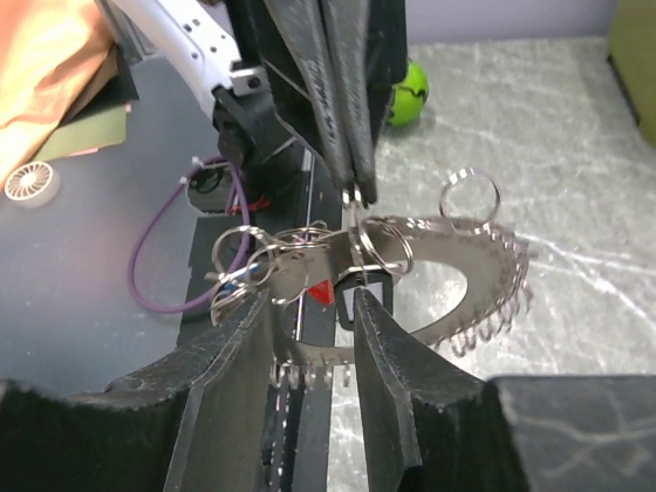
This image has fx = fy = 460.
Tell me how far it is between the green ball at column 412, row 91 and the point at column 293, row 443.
Measured point to point, the green ball at column 412, row 91 and the point at column 293, row 443 are 39.3 centimeters apart.
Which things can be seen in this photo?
Dark gripper fingers, a metal piece with rings, a purple cable, a bright green ball, orange fabric, a small white round object and a white robot arm part.
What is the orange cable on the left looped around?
The looped cable is purple, not orange.
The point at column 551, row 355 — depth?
Along the camera's viewing axis, the point at column 551, row 355 is 41.7 centimeters out.
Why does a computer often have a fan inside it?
The fan moves air over the parts to keep them from overheating.
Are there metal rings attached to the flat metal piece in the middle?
Yes, several.
